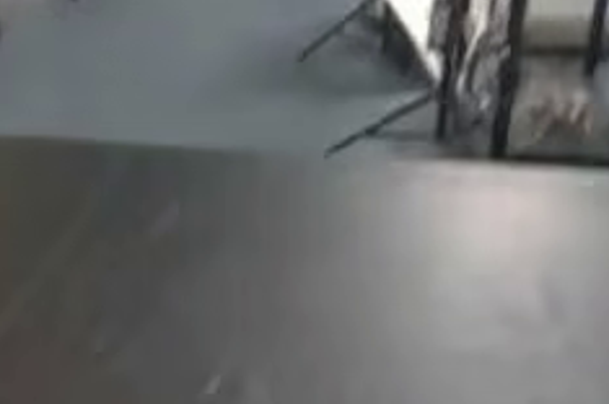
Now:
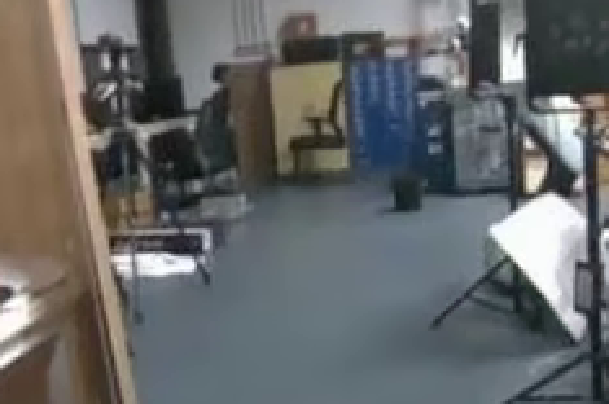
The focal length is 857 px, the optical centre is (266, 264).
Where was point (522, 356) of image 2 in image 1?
[380, 94]
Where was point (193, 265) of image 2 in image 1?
out of view
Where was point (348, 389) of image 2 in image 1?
[205, 116]
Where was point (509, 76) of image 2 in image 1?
out of view
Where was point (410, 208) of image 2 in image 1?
out of view
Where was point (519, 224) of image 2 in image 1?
out of view
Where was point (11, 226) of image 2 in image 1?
out of view
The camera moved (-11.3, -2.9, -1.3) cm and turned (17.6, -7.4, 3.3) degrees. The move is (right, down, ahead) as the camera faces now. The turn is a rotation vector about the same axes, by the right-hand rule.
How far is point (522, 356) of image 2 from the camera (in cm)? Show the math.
Match in image 1: (380, 94)
Lens distortion: small
Corrected for the turn = (380, 94) rotated by (-17.6, 7.4, -3.3) degrees = (491, 350)
Parallax in x = 491 - 522 = -31 px
Pixels from centre = 491 - 266 = 225 px
Depth = (focal length × move right - pixels from centre × move ahead) / parallax = (857 × (-11.3) - 225 × (-1.3)) / (-31) = (-9684.1 - (-292.5)) / (-31) = -9391.6 / (-31) = 303.0 cm
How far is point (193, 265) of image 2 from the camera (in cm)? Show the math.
Match in image 1: out of view, so can't triangulate
Depth ≈ 483.0 cm
